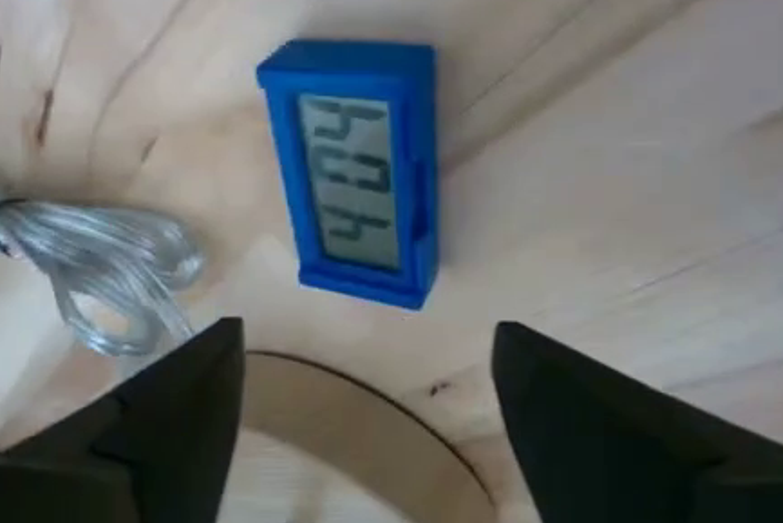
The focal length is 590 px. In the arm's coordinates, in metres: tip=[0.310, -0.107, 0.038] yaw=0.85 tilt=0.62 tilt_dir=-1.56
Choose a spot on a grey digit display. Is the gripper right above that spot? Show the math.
Grey digit display: pixel (355, 171)
Going straight down, the gripper lands at: (440, 224)
Offset right in the picture ≈ -0.018 m
Offset up in the picture ≈ 0.012 m
Picture right, in the arm's axes = (cos(yaw), sin(yaw)) = (cos(0.85), sin(0.85)) = (0.660, 0.751)
Picture up, in the arm's axes = (-sin(yaw), cos(yaw)) = (-0.751, 0.660)
Move = offset right × picture right + offset up × picture up = -0.018 × (0.660, 0.751) + 0.012 × (-0.751, 0.660) = (-0.021, -0.006) m
New position = tip + move = (0.310, -0.107) + (-0.021, -0.006) = (0.289, -0.113) m
Distance to move = √((-0.021)² + (-0.006)²) = 0.022 m
Lined up (within 0.02 m)? 0.022 ≥ 0.02, so no
